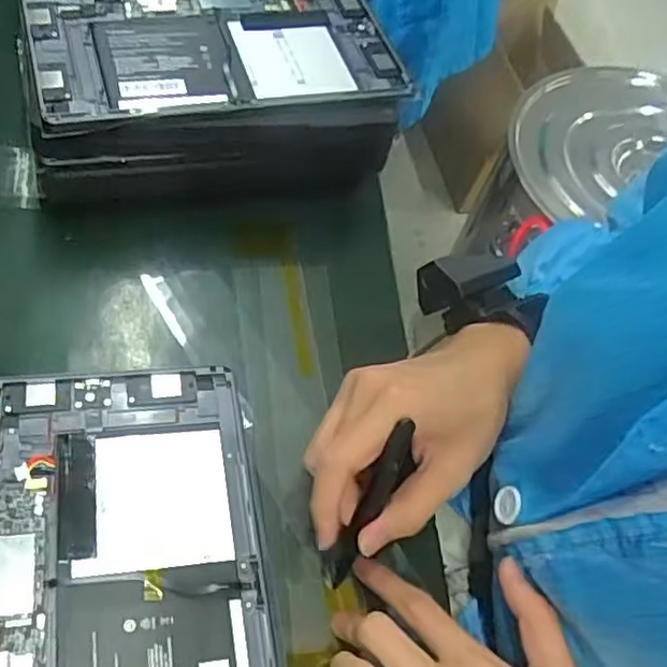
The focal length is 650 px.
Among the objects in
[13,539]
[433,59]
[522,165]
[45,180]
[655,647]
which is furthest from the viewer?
[433,59]

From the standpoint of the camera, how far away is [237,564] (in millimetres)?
329

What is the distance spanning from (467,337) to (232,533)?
178 mm

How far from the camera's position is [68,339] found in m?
0.41

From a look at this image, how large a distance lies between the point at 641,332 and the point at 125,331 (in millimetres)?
291

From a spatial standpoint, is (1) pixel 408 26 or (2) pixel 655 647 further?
(1) pixel 408 26

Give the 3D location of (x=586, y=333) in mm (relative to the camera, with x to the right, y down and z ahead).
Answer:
(110, 1, 313)

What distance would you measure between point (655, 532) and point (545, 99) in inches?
36.49

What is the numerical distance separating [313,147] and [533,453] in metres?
0.25

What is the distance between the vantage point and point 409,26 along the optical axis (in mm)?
1103

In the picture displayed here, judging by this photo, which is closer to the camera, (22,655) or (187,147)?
(22,655)

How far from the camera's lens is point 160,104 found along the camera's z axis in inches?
16.41

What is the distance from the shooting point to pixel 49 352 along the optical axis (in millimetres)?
399

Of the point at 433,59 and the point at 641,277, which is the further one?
the point at 433,59

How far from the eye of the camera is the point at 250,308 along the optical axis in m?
0.45

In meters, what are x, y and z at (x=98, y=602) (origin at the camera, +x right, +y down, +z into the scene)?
(-0.116, 0.132, 0.304)

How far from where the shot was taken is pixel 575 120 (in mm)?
1061

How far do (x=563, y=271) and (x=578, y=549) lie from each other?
17.8 cm

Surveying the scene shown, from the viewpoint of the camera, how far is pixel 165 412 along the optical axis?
1.202 feet

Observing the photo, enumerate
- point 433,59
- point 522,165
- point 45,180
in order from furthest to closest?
point 433,59, point 522,165, point 45,180

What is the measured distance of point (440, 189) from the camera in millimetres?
1613

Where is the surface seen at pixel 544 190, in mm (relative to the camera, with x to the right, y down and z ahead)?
(307, -213, 1049)

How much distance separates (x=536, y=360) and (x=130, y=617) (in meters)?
0.24
